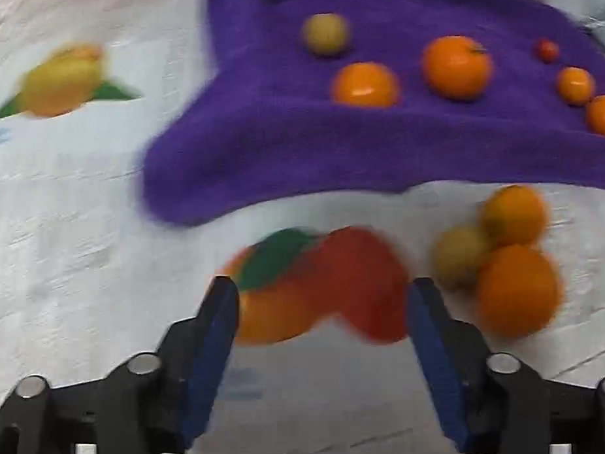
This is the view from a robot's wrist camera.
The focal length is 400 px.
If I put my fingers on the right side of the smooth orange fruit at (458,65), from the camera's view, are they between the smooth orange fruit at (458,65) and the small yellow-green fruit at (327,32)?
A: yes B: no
B
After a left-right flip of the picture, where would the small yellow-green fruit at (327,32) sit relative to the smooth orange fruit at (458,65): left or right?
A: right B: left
A
